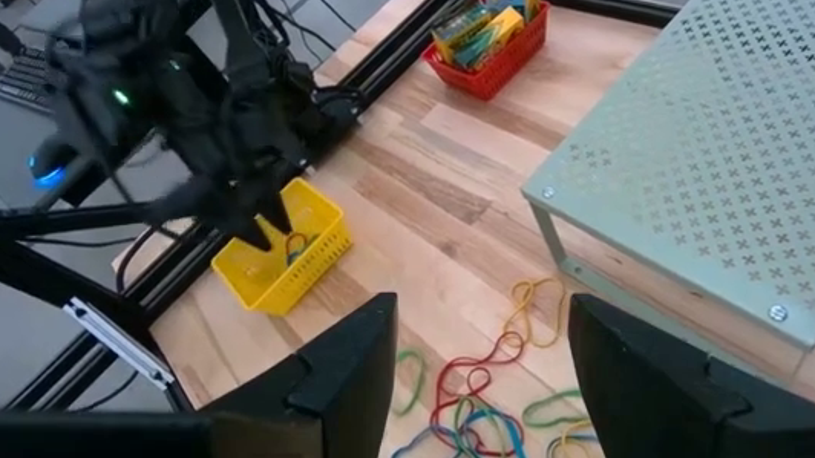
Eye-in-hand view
The green box at column 743, row 149 lies at roughly 348 mm from the camera.
To line the gripper up with the green box at column 743, row 149, it needs to move 205 mm right.
